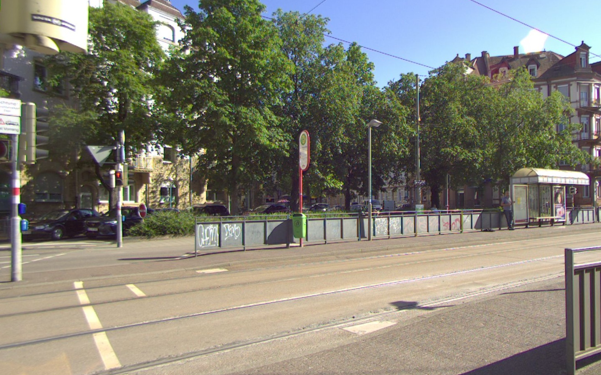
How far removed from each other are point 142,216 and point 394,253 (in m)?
12.4

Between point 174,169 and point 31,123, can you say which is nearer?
point 31,123

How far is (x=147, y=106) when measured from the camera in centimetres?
2966

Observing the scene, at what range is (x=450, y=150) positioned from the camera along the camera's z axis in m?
29.9

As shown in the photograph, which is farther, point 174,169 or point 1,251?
point 174,169

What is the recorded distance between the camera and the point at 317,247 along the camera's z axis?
449 inches

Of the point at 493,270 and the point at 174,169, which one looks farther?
the point at 174,169

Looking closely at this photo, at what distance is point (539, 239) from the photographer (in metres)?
13.7

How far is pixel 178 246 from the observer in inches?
563

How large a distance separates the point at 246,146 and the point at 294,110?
17.4 ft

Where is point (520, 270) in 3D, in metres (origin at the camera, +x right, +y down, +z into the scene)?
(4.43, 1.60, 7.91)

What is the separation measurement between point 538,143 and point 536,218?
15.5 meters

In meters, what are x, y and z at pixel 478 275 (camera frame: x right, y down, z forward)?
(3.37, 1.60, 7.50)

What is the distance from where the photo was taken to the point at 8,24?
208 cm

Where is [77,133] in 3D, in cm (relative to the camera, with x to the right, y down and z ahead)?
(-1273, -296, 2446)

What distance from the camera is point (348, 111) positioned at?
2313cm

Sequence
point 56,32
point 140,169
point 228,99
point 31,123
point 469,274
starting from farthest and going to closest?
point 140,169 > point 228,99 > point 31,123 > point 469,274 > point 56,32

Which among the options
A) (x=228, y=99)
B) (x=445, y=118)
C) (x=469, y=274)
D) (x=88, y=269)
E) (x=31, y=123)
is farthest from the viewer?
(x=445, y=118)

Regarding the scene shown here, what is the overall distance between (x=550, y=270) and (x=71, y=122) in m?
25.6

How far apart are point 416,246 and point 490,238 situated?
3927 millimetres

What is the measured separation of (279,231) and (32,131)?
258 inches

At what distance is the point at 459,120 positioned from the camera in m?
29.2

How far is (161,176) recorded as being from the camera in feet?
123
